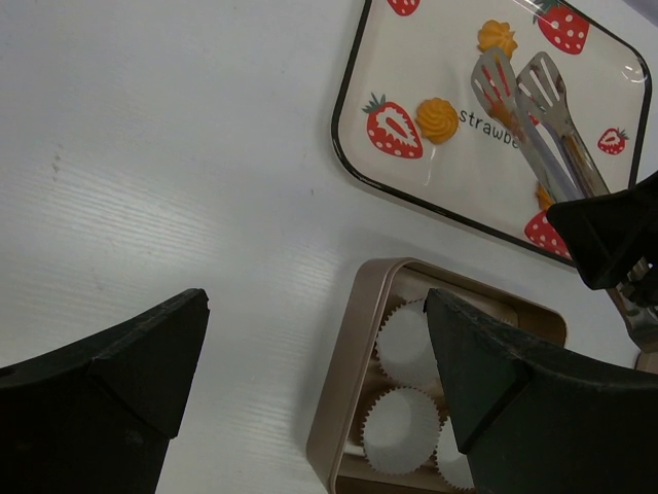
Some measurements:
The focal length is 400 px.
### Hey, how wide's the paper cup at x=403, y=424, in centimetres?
Approx. 5.9 cm.

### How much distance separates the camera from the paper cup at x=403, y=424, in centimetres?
Approx. 34.3 cm.

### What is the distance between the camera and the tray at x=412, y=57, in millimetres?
Approx. 365 mm.

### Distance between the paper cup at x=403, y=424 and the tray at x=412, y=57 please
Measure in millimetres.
Approx. 326 mm.

